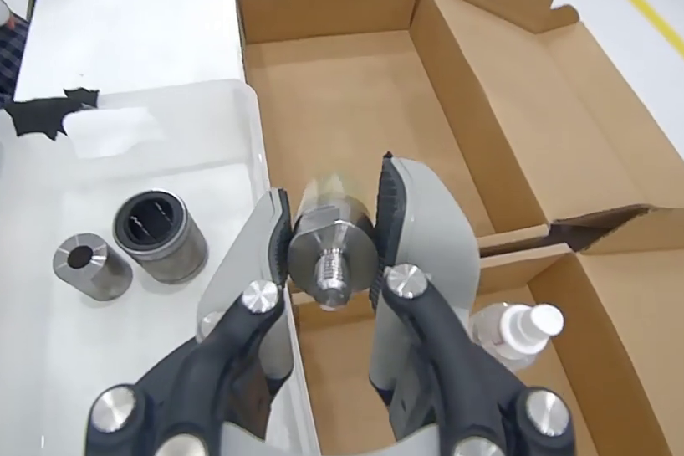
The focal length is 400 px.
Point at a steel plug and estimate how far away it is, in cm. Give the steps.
Pixel: (89, 267)
Edges: (60, 245), (127, 288)
Span in pixels = √((127 − 60)² + (288 − 245)²) = 80 px
Actual span ≈ 5.9 cm
Depth = focal length × actual span ÷ span in pixels = 400 × 5.9 ÷ 80 = 29.5 cm
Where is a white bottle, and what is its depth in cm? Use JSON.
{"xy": [518, 333], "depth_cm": 20.4}
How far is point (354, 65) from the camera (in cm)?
46.6
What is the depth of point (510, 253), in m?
0.29
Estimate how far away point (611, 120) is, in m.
0.47
